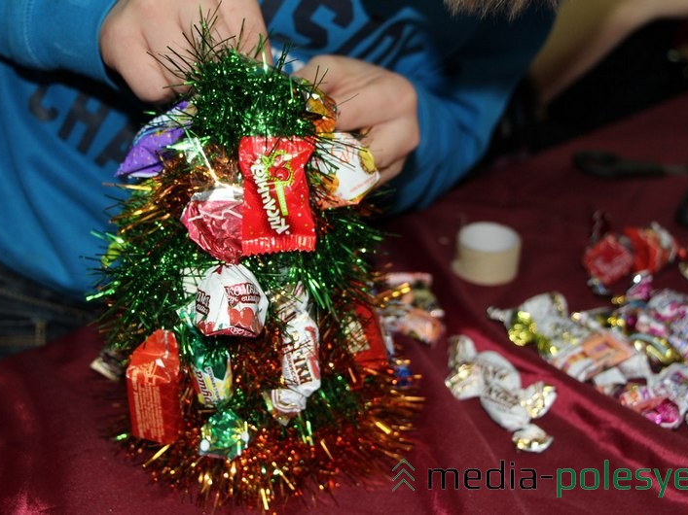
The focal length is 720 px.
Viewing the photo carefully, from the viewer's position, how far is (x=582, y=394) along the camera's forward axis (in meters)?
0.72

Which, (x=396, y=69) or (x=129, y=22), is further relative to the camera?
(x=396, y=69)

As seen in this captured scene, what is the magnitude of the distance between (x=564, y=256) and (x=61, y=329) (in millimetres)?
641

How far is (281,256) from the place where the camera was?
0.57 metres

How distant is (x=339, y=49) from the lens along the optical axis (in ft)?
2.68

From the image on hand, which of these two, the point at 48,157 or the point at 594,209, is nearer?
the point at 48,157

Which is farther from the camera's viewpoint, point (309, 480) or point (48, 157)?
point (48, 157)

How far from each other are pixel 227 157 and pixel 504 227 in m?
0.51

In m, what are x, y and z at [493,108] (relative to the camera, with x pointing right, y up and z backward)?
(0.20, 0.20, -0.96)

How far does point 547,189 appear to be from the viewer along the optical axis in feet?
3.67

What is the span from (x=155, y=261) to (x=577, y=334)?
454 mm

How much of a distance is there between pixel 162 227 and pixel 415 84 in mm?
403

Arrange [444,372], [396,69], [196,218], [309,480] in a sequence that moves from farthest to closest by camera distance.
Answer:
[396,69] > [444,372] > [309,480] > [196,218]

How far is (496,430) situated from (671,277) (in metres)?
0.36

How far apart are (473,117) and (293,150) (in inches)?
18.8

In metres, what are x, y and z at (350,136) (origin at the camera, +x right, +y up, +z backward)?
(0.01, 0.10, -0.59)

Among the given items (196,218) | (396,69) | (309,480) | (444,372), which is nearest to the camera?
(196,218)

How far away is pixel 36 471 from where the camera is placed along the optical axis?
2.07ft

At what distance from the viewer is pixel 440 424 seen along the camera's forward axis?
0.69m

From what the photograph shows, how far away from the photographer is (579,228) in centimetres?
101

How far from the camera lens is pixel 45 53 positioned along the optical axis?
0.69 metres

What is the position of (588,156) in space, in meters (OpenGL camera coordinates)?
(0.39, 0.16, -1.17)

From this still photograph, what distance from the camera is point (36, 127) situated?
792 mm
